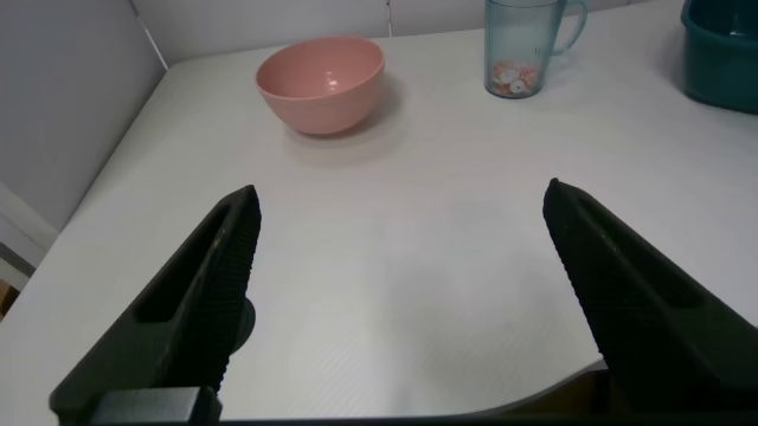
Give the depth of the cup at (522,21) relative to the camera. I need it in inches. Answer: That's 15.4 in.
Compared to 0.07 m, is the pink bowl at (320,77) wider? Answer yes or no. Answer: Yes.
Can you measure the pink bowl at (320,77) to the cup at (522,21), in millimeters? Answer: I get 248 mm.
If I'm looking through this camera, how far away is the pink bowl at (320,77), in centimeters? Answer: I'd estimate 49.9 cm.
